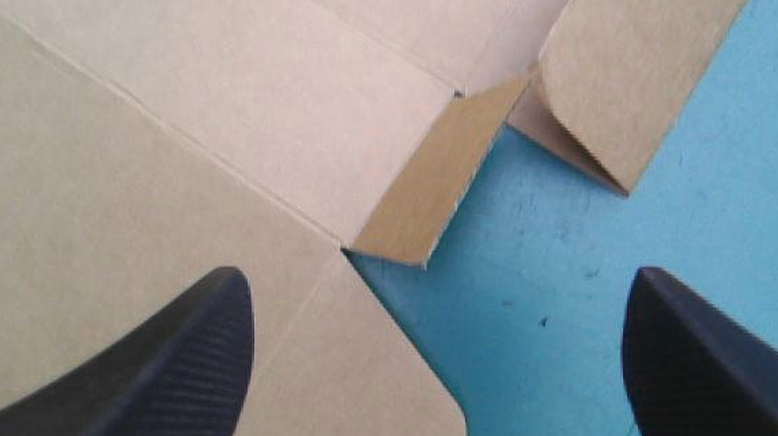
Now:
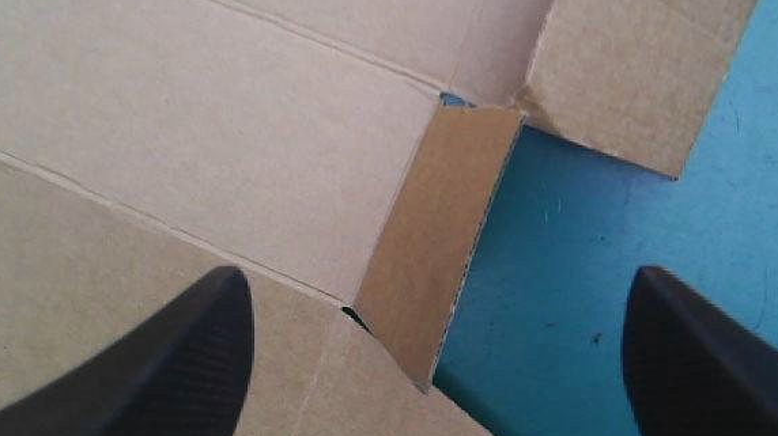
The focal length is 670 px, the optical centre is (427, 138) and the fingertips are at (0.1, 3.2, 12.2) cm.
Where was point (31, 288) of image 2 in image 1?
[69, 186]
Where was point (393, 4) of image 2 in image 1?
[432, 16]
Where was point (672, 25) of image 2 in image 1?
[644, 58]
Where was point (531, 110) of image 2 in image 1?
[536, 80]
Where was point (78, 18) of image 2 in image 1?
out of view
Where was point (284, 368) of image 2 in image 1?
[278, 295]
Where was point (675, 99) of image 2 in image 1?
[637, 121]
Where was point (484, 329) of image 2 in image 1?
[452, 298]
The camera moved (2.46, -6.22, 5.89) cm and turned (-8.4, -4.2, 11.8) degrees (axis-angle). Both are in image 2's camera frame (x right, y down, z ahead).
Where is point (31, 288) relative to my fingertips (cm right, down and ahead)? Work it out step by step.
In image 1: (69, 186)
Lens distortion: small
Corrected for the turn = (69, 186) rotated by (8.4, 4.2, -11.8) degrees = (138, 153)
Disparity in y = 153 - 288 = -135 px
Pixels from centre = 153 - 138 = 15 px
Depth = (focal length * move down - pixels from centre * move ahead) / disparity = (670 * (-6.22) - 15 * 5.89) / (-135) = (-4167.4 - 88.35) / (-135) = -4255.75 / (-135) = 31.5 cm
Right of the camera ~ -18.3 cm
Down from the camera ~ 7.0 cm
From the fingertips = (right, down, depth) - fingertips = (-18.3, 7.0, 31.5) - (0.1, 3.2, 12.2) = (-18.4, 3.8, 19.3) cm
Would closing now pinch that exact spot? no
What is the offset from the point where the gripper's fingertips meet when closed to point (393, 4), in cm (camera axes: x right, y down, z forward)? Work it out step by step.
In image 1: (432, 16)
Lens distortion: small
Corrected for the turn = (432, 16) rotated by (8.4, 4.2, -11.8) degrees = (446, -92)
Disparity in y = -92 - 4 = -96 px
Pixels from centre = -92 - 138 = -230 px
Depth = (focal length * move down - pixels from centre * move ahead) / disparity = (670 * (-6.22) - (-230) * 5.89) / (-96) = (-4167.4 - (-1354.7)) / (-96) = -2812.7 / (-96) = 29.3 cm
Right of the camera = (x - centre x) * depth / focal length = (393 - 427) * 29.3 / 670 = -1.5 cm
Down from the camera = (y - centre y) * depth / focal length = (4 - 138) * 29.3 / 670 = -5.9 cm
From the fingertips = (right, down, depth) - fingertips = (-1.5, -5.9, 29.3) - (0.1, 3.2, 12.2) = (-1.6, -9.1, 17.1) cm
Would closing now pinch that exact spot? no
